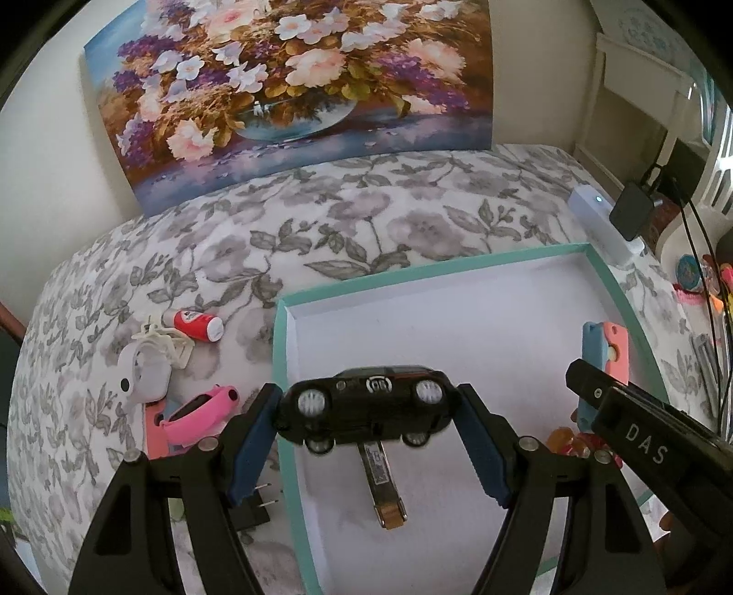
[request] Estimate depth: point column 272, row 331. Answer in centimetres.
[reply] 22.7 centimeters
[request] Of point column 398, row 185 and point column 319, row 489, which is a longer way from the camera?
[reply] point column 398, row 185
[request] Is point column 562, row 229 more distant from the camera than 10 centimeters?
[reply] yes
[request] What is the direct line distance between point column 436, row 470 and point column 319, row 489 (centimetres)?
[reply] 7.8 centimeters
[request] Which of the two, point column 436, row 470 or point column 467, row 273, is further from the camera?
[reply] point column 467, row 273
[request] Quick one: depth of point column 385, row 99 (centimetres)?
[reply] 29.5 centimeters
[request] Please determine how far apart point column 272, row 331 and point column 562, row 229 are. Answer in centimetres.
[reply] 32.6 centimeters
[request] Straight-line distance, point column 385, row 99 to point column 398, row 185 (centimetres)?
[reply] 13.3 centimeters
